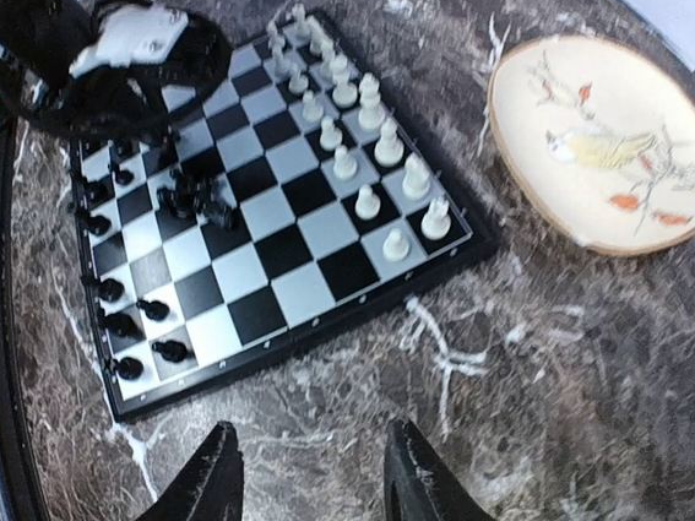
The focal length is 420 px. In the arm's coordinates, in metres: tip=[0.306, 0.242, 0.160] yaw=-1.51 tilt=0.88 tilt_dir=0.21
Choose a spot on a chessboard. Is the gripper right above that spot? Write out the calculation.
Chessboard: at (248, 294)
Going straight down, the gripper lands at: (362, 419)
Error right in the picture: about -0.070 m
Error up in the picture: about 0.079 m
Picture right, in the arm's axes = (cos(yaw), sin(yaw)) = (cos(-1.51), sin(-1.51)) = (0.061, -0.998)
Picture up, in the arm's axes = (-sin(yaw), cos(yaw)) = (0.998, 0.061)
Move = error right * picture right + error up * picture up = -0.070 * (0.061, -0.998) + 0.079 * (0.998, 0.061) = (0.075, 0.075) m
Goal = tip + move = (0.306, 0.242) + (0.075, 0.075) = (0.381, 0.317) m
Distance to move = sqrt(0.075^2 + 0.075^2) = 0.106 m
Lined up (within 0.02 m)? 0.106 >= 0.02, so no
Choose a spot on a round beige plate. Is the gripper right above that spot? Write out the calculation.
Round beige plate: at (606, 144)
Going straight down, the gripper lands at: (362, 419)
Error right in the picture: about 0.199 m
Error up in the picture: about 0.174 m
Picture right, in the arm's axes = (cos(yaw), sin(yaw)) = (cos(-1.51), sin(-1.51)) = (0.061, -0.998)
Picture up, in the arm's axes = (-sin(yaw), cos(yaw)) = (0.998, 0.061)
Move = error right * picture right + error up * picture up = 0.199 * (0.061, -0.998) + 0.174 * (0.998, 0.061) = (0.186, -0.188) m
Goal = tip + move = (0.306, 0.242) + (0.186, -0.188) = (0.492, 0.054) m
Distance to move = sqrt(0.186^2 + (-0.188)^2) = 0.264 m
Lined up (within 0.02 m)? 0.264 >= 0.02, so no
